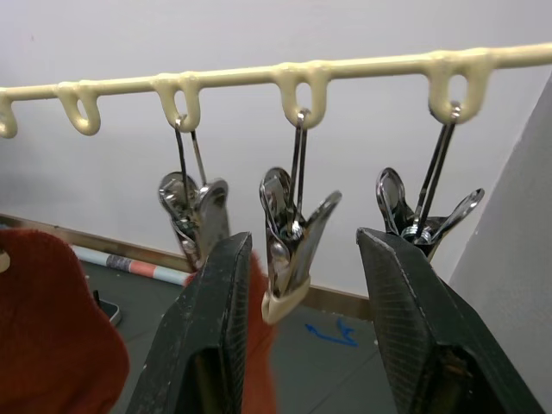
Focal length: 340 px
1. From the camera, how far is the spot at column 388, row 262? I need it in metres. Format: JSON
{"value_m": 0.081}
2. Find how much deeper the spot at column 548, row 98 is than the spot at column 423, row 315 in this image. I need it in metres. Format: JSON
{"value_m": 0.562}
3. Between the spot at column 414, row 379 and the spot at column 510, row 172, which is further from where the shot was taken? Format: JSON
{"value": "spot at column 510, row 172"}
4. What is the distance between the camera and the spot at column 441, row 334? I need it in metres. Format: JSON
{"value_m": 0.061}
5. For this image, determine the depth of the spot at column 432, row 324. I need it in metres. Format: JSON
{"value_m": 0.063}
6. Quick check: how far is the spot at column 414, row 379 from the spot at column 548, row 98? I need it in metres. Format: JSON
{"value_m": 0.781}
